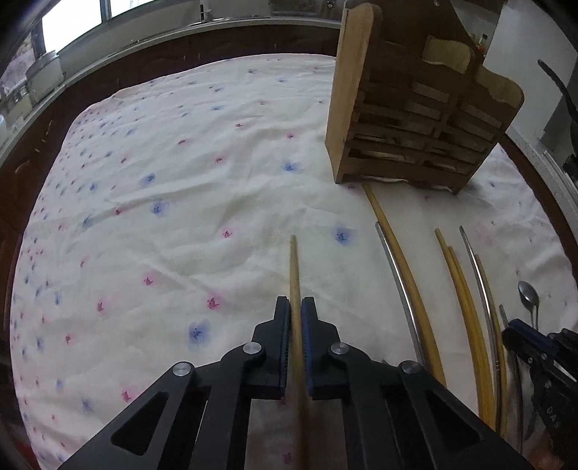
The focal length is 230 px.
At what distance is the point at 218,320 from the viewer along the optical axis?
109mm

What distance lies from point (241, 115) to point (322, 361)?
8.89 inches

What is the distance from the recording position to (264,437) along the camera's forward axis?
78 millimetres

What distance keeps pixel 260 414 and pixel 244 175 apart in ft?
0.501

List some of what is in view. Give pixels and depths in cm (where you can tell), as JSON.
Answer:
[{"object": "wooden chopstick", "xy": [294, 267], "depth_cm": 12.6}, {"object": "slatted wooden utensil holder", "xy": [415, 129]}, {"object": "white flowered cloth", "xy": [162, 200], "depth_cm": 14.8}]

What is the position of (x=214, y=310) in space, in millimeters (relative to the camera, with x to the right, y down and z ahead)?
(-39, 39, 111)

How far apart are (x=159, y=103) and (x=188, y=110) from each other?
0.071m

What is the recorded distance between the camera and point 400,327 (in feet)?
0.364

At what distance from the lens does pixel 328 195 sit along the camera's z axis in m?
0.157

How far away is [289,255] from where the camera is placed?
0.430 ft

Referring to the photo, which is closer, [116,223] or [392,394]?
[392,394]

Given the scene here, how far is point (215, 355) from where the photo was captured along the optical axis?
99mm

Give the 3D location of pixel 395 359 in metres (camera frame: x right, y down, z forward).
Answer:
(0.057, 0.067, 0.101)

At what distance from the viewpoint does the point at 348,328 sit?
0.110 metres

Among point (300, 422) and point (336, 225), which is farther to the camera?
point (336, 225)

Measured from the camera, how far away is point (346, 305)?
0.117 meters

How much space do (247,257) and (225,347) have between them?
52 mm
